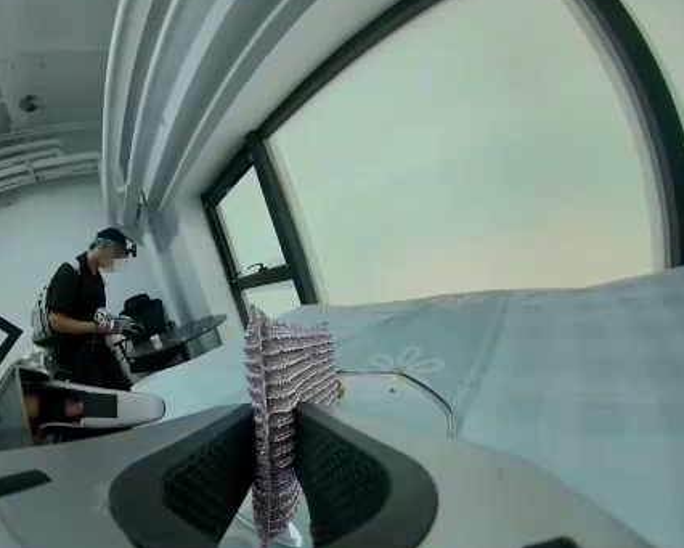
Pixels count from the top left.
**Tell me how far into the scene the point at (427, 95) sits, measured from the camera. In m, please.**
Around 0.851 m.

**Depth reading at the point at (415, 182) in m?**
Around 1.005 m.

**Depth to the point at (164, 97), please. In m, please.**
Around 0.893 m.

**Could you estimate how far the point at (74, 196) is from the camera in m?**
Around 1.597 m.

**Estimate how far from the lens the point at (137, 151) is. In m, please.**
Around 1.169 m.

